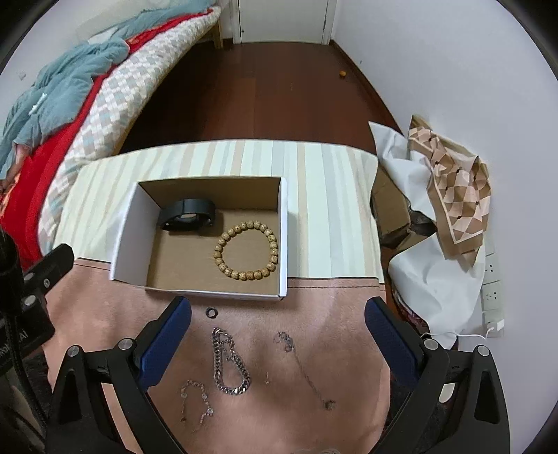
**Distance of the spot at (313, 294) from camera < 10 centimetres? Return JSON.**
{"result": false}

**Estimate depth: the spot at (152, 347). In cm, please. No need to be exact. Return JSON.**
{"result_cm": 6}

**How far does the camera sit from the spot at (261, 137)? In cm, please. No need to be exact. Return JSON.**
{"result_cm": 92}

**Along the viewing direction, how far away is the spot at (352, 131)? In cm, please. No need to be exact. Return JSON.**
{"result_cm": 97}

